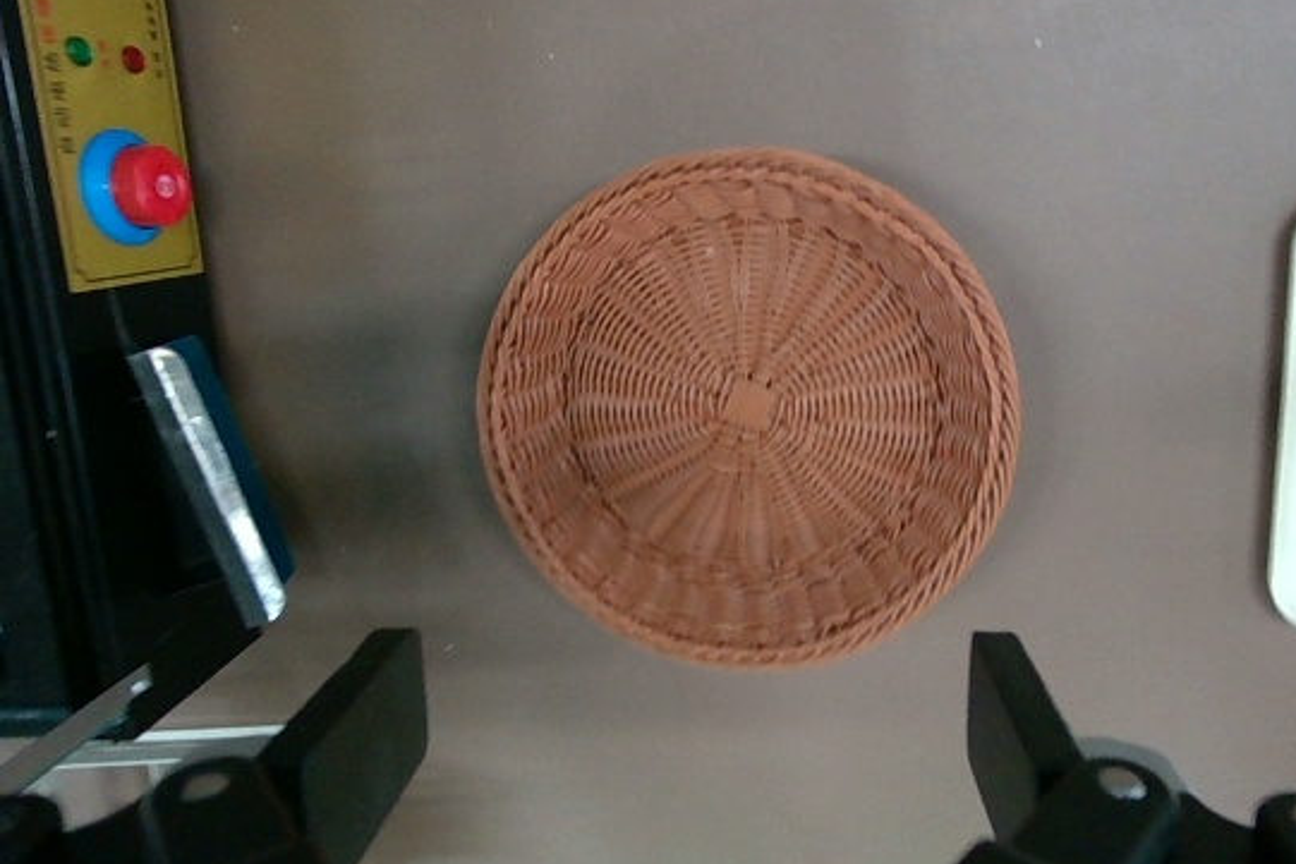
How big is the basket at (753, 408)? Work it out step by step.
Actual size ≈ 29.1 cm
Edges: (480, 408), (1019, 408)
Apparent size = 1019 − 480 = 539 px
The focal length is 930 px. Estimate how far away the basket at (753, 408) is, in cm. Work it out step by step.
Distance from the camera = focal length × actual size / apparent size = 930 × 29.1 / 539 = 50.2 cm
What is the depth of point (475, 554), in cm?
58.5
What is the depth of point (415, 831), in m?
0.634
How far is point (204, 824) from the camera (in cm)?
9.8
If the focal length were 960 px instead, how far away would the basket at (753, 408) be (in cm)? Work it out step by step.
Distance from the camera = focal length × actual size / apparent size = 960 × 29.1 / 539 = 51.8 cm
